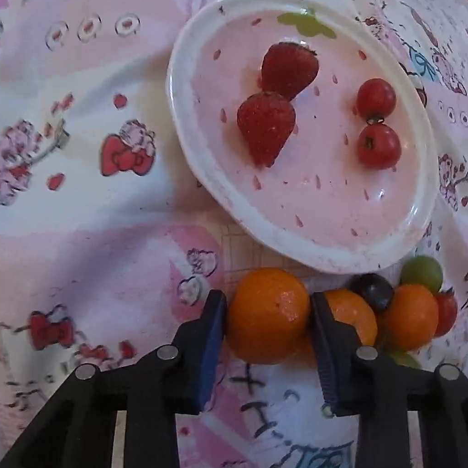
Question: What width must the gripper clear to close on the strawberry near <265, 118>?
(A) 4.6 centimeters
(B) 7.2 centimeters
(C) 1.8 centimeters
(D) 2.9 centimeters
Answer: (D)

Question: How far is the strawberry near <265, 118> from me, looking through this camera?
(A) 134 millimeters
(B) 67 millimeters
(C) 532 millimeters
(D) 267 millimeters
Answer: (A)

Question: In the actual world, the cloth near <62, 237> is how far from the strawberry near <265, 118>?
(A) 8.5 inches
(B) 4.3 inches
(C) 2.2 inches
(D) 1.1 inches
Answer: (B)

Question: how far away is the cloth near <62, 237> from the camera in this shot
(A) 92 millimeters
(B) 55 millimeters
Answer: (A)

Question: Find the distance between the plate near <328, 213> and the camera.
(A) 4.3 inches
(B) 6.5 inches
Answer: (B)

